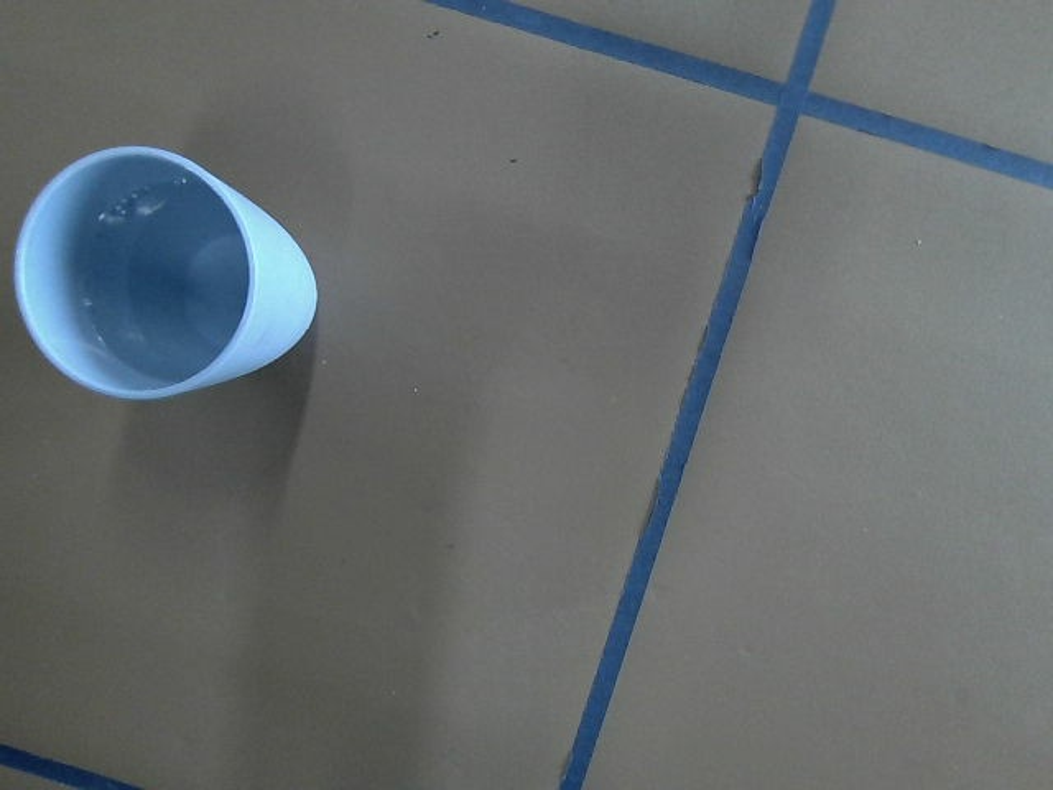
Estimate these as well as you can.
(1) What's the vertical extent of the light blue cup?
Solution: It's 0.103 m tall.
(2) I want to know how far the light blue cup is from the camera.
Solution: Roughly 0.301 m from the viewpoint.
